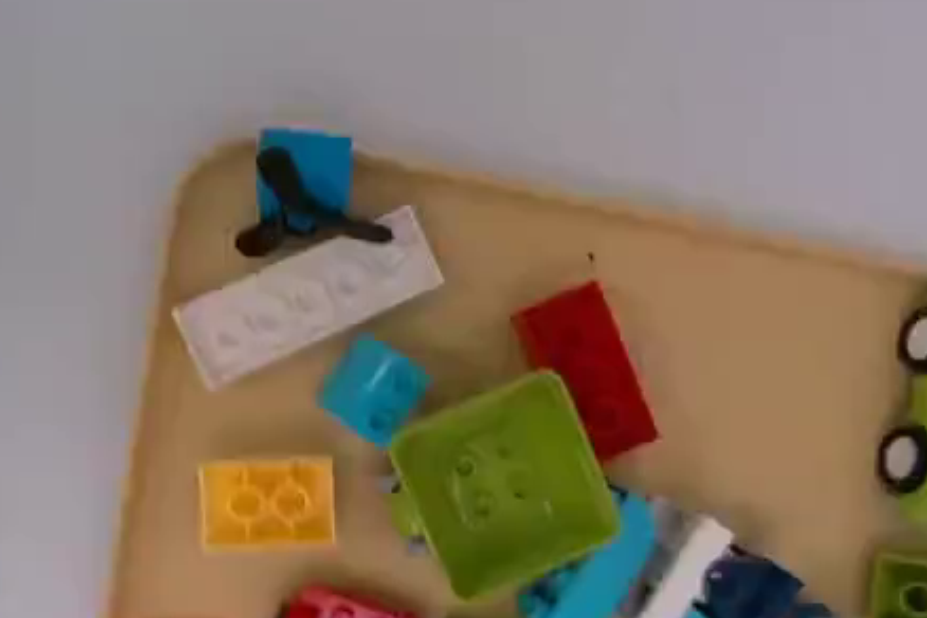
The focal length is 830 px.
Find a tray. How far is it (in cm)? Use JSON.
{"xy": [760, 339], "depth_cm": 33.3}
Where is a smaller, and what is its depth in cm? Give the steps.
Position in the image: (375, 386)
Opposite edges: (347, 426), (399, 354)
Size in the image = sqrt((399 - 347)**2 + (426 - 354)**2) = 89 px
Physical size ~ 3.1 cm
Distance from the camera = focal length * physical size / size in the image = 830 * 3.1 / 89 = 28.9 cm
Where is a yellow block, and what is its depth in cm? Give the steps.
Position in the image: (261, 504)
Opposite edges: (202, 506), (333, 500)
Size in the image = sqrt((333 - 202)**2 + (506 - 500)**2) = 131 px
Physical size ~ 4.7 cm
Distance from the camera = focal length * physical size / size in the image = 830 * 4.7 / 131 = 29.8 cm
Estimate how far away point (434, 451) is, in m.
0.298
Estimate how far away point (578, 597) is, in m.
0.298
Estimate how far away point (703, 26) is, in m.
0.330
